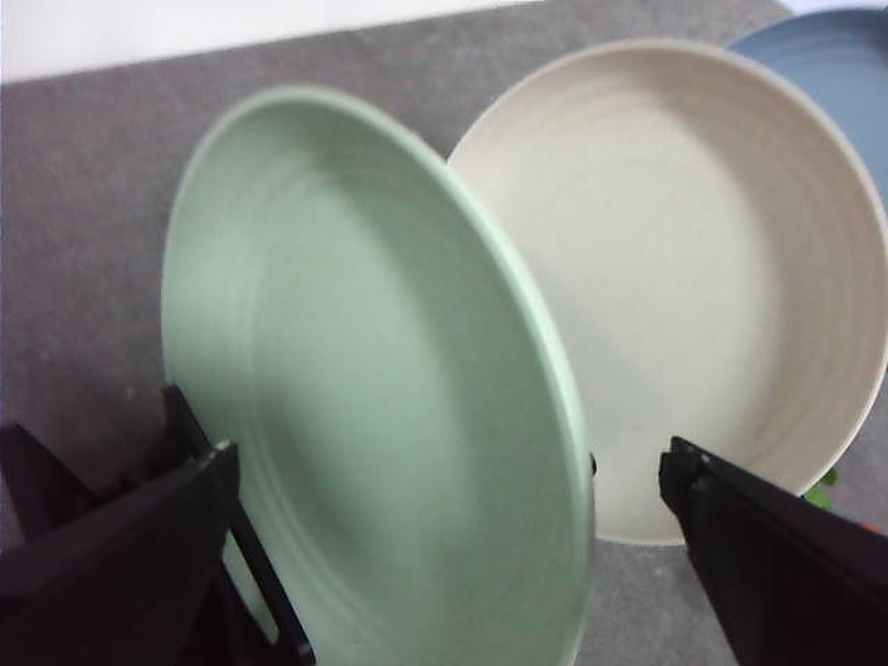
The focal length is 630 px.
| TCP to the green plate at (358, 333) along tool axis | 7.7 cm |
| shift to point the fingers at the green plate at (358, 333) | left 3.1 cm / up 0.0 cm |
